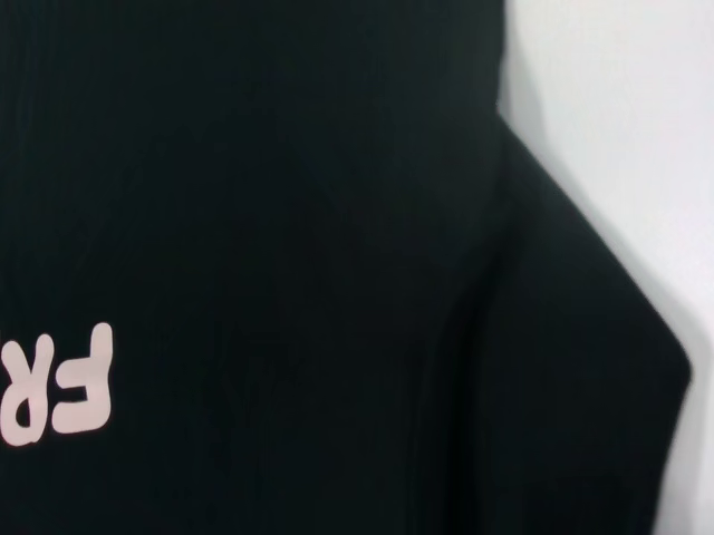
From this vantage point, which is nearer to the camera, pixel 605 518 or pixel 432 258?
pixel 605 518

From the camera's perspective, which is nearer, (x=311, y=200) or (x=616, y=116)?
(x=616, y=116)

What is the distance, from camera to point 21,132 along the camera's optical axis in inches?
14.60

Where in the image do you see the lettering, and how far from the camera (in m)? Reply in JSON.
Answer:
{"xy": [61, 385], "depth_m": 0.307}

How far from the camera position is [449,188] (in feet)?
0.808

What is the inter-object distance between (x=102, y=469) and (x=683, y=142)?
25.4 centimetres

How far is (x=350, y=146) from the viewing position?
27.1cm

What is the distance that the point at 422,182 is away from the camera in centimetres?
25.2

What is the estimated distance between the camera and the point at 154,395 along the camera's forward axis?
0.283 metres

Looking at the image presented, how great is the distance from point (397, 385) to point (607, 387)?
6.9 cm

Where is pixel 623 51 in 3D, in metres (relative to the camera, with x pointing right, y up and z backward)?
(0.088, 0.074, -0.233)

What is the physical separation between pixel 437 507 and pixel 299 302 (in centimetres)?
9.2

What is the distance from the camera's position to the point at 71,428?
0.976 ft

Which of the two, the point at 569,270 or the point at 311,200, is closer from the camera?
the point at 569,270

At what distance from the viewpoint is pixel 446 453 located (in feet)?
0.733

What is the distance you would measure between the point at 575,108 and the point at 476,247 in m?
0.059

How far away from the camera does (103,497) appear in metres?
0.281

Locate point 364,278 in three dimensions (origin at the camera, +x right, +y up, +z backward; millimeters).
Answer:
(0, -3, -253)
